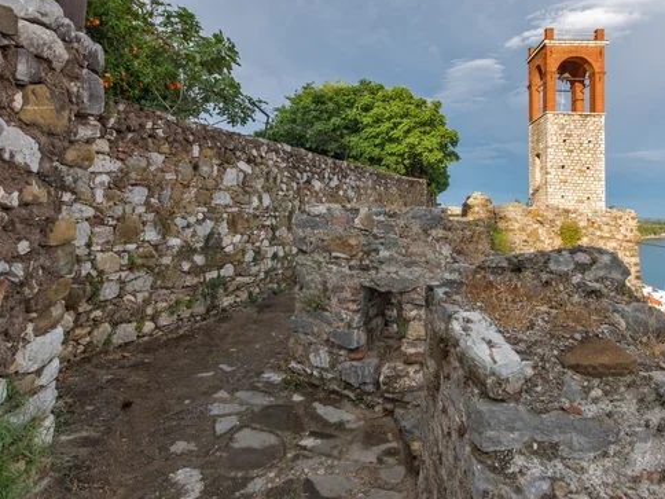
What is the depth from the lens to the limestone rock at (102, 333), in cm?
364.5
